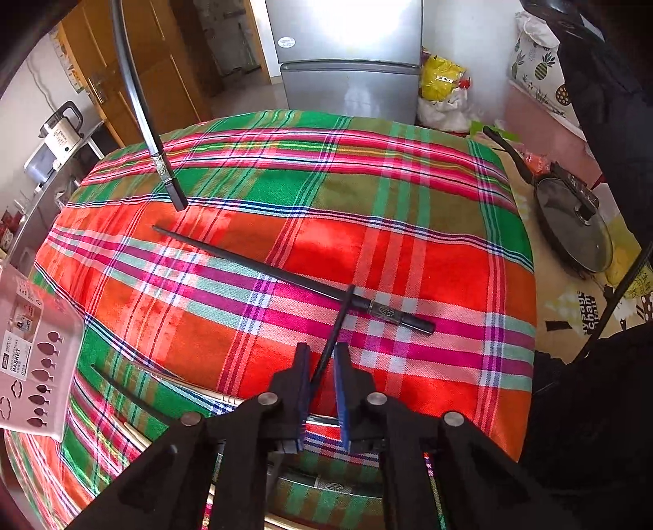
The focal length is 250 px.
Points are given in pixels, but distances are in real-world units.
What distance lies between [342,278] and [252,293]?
0.055 m

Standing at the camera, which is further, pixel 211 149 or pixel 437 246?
pixel 211 149

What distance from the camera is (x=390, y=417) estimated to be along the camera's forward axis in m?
0.069

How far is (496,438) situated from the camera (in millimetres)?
91

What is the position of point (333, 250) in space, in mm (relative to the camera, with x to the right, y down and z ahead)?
(6, -21, 154)

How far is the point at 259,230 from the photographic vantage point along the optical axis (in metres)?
0.170

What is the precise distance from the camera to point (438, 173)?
0.175 m

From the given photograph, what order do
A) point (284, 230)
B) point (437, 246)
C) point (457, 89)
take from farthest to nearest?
point (457, 89) → point (284, 230) → point (437, 246)

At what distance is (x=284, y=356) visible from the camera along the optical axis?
13.1cm

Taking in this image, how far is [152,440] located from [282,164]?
0.780 feet

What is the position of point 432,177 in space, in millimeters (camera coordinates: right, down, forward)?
(87, -87, 174)

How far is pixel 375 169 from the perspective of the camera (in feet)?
0.598

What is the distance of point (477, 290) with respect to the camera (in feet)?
0.425

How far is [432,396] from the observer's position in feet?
0.364

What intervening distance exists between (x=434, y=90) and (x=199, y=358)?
3.473ft

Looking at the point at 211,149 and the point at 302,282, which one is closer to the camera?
the point at 302,282

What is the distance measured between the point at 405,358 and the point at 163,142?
0.399 m
